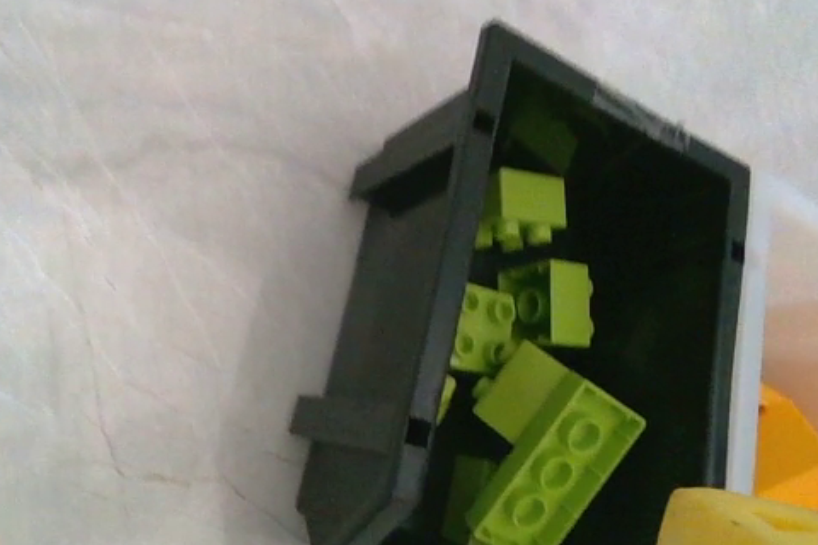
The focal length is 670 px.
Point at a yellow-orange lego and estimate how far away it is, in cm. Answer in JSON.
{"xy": [800, 472], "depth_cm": 26.1}
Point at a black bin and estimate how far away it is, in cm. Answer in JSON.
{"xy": [656, 200], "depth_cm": 26.2}
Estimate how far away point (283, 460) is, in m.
0.23
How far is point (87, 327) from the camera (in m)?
0.21
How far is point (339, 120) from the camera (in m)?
0.26
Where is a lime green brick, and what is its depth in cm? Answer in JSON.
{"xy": [580, 435], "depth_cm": 22.6}
